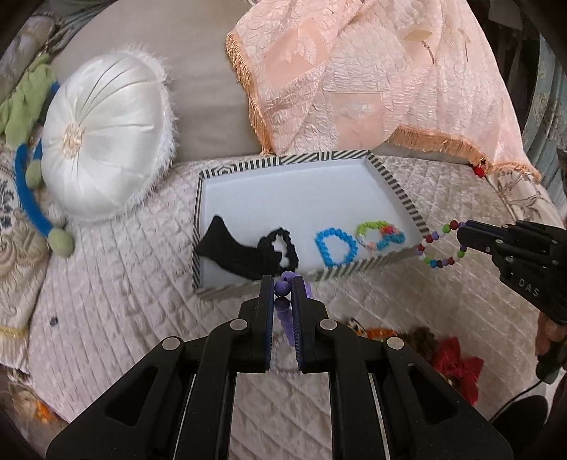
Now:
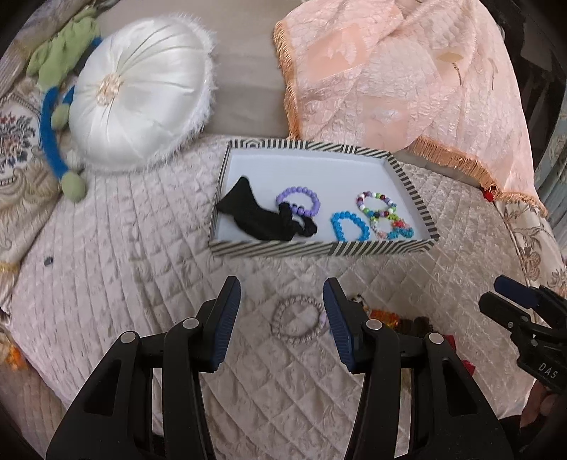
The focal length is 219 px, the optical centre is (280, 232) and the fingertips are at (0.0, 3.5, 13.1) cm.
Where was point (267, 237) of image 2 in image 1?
[251, 276]
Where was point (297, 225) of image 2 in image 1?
[279, 258]
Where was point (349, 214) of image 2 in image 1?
[334, 230]
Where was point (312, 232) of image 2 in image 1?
[295, 265]
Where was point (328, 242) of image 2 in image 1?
[315, 269]
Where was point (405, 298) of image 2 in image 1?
[403, 309]
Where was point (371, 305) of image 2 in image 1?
[367, 326]
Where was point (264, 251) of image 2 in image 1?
[251, 290]
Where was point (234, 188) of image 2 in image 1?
[210, 229]
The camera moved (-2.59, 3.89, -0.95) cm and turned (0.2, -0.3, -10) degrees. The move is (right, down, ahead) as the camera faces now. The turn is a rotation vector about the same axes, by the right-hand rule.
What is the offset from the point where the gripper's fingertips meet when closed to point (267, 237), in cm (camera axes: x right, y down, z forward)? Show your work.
Match in image 1: (251, 276)
Lens distortion: small
Without the rotation = (251, 276) rotated by (-0.2, 0.3, 10) degrees = (245, 271)
Disparity in y = 271 − 237 = 34 px
Pixels from centre = 271 − 232 = 39 px
Depth = (focal length × move down − pixels from centre × move ahead) / disparity = (219 × 3.89 − 39 × (-0.95)) / 34 = (851.91 − (-37.05)) / 34 = 888.96 / 34 = 26.1 cm
Right of the camera = (x − centre x) × depth / focal length = (267 − 280) × 26.1 / 219 = -1.5 cm
Down from the camera = (y − centre y) × depth / focal length = (237 − 232) × 26.1 / 219 = 0.6 cm
Offset = (right, down, depth) − fingertips = (-1.5, 0.6, 26.1) − (0.0, 3.5, 13.1) = (-1.5, -2.9, 13.0) cm
Would the fingertips close on that exact spot? no
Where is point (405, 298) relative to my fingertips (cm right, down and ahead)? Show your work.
Match in image 1: (403, 309)
Lens distortion: too large to triangulate
Depth ≈ 24.5 cm
Right of the camera ≈ 16.5 cm
Down from the camera ≈ 8.8 cm
Offset = (right, down, depth) − fingertips = (16.5, 8.8, 24.5) − (0.0, 3.5, 13.1) = (16.5, 5.3, 11.4) cm
Would the fingertips close on that exact spot? no
